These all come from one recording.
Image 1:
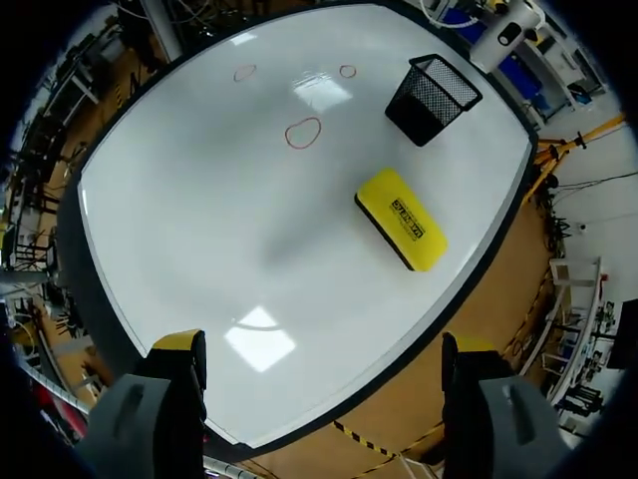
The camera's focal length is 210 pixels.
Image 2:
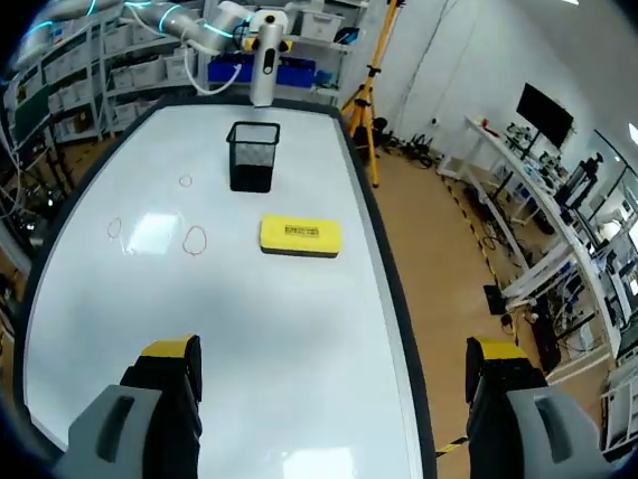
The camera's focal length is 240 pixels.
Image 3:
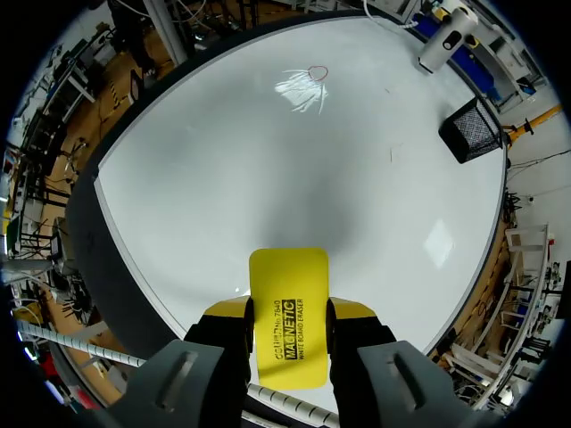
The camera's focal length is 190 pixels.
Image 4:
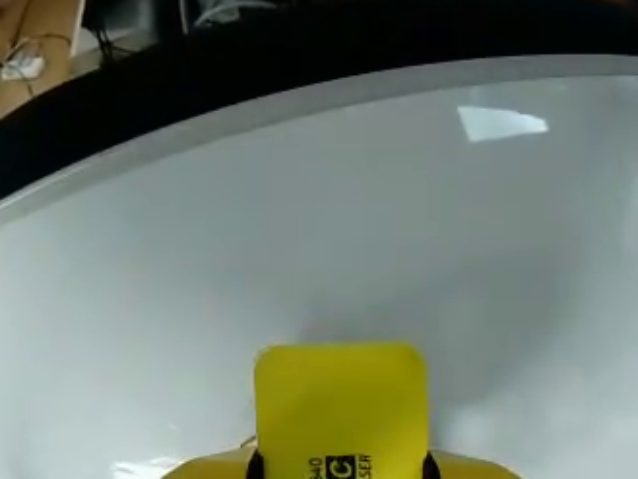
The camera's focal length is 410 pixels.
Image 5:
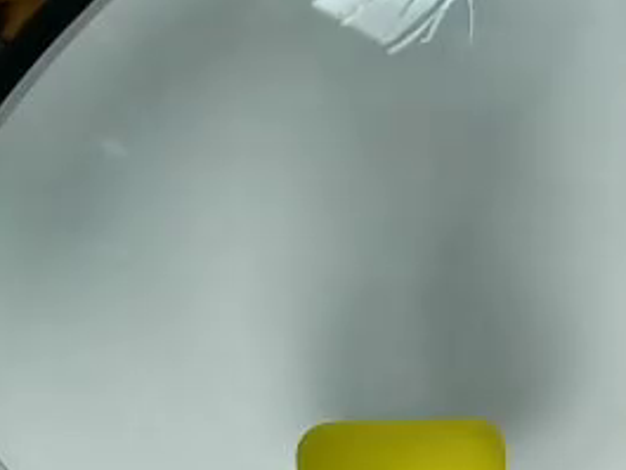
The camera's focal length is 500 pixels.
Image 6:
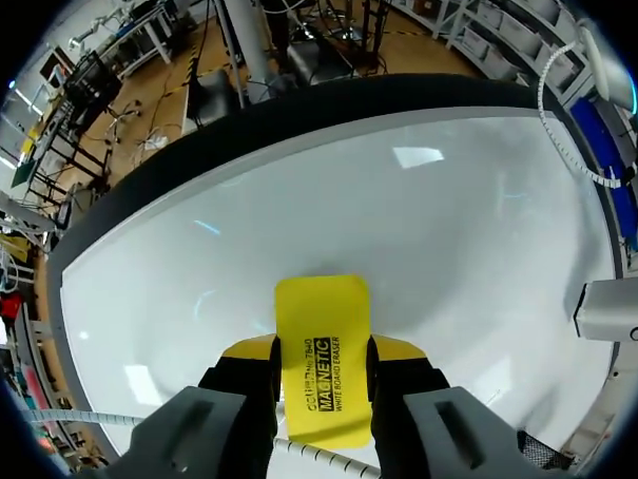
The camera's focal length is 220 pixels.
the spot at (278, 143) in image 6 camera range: 16.2 centimetres
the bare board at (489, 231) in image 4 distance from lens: 16.4 centimetres
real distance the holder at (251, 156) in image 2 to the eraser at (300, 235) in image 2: 14.3 centimetres
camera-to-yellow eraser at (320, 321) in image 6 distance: 10.1 centimetres
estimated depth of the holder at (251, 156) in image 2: 32.8 centimetres
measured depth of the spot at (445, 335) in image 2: 112.0 centimetres
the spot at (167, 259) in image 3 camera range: 17.8 centimetres
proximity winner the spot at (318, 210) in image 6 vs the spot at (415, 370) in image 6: The spot at (415, 370) in image 6
